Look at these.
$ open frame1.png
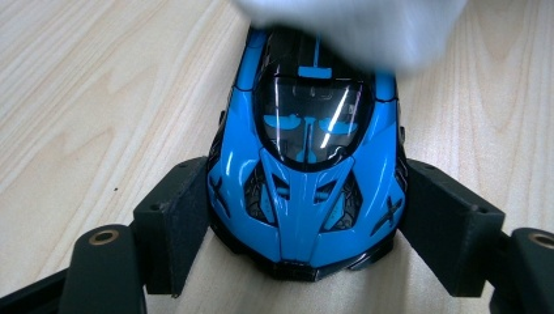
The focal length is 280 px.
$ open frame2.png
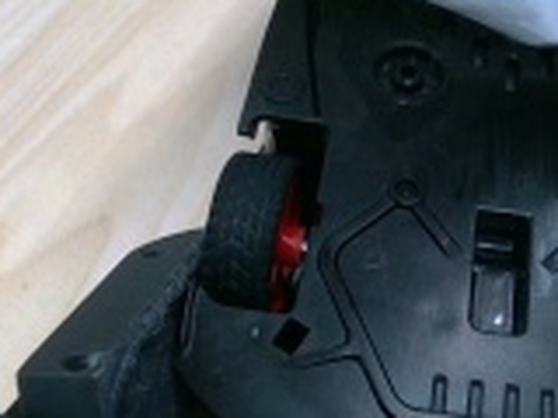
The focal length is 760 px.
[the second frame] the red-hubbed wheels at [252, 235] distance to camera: 7.9 cm
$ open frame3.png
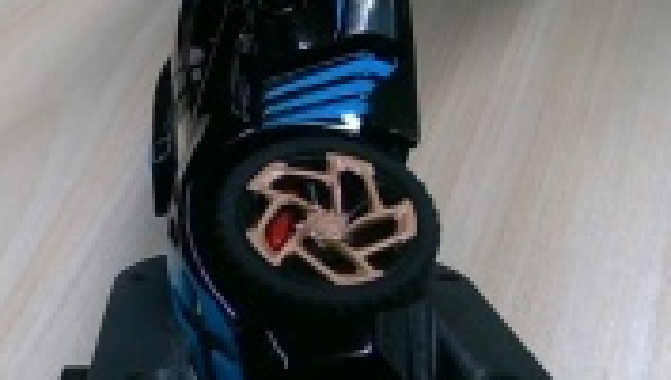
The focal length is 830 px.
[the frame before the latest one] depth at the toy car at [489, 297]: 7.5 cm
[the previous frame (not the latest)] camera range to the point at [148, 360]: 7.2 cm
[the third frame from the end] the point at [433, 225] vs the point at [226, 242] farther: the point at [226, 242]
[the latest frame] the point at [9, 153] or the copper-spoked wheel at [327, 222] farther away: the point at [9, 153]
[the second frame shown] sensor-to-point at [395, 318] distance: 7.4 cm
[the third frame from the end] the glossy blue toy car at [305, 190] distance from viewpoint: 8.1 cm
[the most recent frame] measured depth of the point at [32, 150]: 17.3 cm
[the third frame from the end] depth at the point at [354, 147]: 8.4 cm
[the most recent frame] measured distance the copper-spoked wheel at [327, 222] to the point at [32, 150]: 11.6 cm
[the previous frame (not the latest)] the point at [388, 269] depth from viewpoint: 7.7 cm
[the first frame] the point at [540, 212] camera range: 10.6 cm
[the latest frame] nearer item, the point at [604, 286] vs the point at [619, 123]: the point at [604, 286]
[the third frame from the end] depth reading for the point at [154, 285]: 6.7 cm
